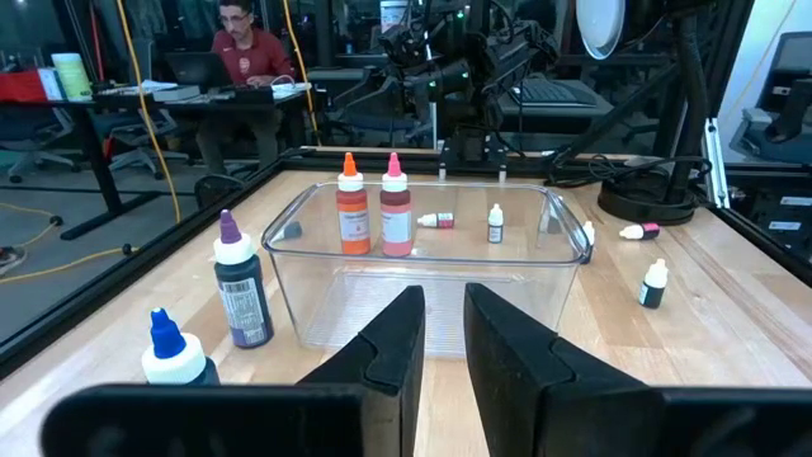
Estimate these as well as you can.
### Measure the gap from the fingertips to the white cap at (175, 370).
Something like 6.4 inches.

### Exercise: find the lateral displacement from the fingertips to the small bottle at (350, 194).
3.0 inches to the left, roughly.

### How far does the hand need to go straight ahead to be even with the small bottle at (350, 194)?
That'd be 13.8 inches.

